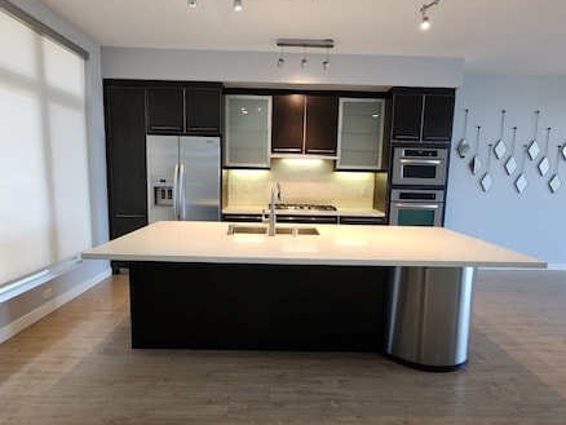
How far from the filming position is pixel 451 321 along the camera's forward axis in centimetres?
246

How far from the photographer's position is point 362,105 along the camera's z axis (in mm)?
4675

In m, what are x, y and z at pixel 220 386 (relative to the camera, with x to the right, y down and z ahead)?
(-0.38, 1.07, 2.23)

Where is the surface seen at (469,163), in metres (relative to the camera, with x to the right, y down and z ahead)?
(2.59, -0.68, 5.18)

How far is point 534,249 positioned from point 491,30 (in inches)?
132

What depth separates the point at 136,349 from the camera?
8.79ft

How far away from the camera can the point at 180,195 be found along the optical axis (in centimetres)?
423

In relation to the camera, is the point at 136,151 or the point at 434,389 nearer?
the point at 434,389

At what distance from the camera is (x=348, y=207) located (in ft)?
16.7

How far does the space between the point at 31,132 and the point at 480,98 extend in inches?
209

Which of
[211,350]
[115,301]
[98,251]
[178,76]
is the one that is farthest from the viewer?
[178,76]

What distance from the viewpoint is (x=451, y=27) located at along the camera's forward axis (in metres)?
3.42

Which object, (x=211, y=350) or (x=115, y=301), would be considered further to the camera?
(x=115, y=301)

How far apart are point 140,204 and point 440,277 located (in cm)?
346

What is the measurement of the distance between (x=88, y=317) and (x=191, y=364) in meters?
1.34

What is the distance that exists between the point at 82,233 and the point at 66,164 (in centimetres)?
77

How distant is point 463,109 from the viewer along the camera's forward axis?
5.13 m

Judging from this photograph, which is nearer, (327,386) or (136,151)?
(327,386)

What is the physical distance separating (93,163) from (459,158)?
471 cm

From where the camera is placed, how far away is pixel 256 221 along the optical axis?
4.53 meters

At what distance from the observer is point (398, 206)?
454 cm

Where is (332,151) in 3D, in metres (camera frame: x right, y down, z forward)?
(0.63, -0.77, 4.70)

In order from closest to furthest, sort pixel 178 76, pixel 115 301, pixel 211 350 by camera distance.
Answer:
pixel 211 350, pixel 115 301, pixel 178 76
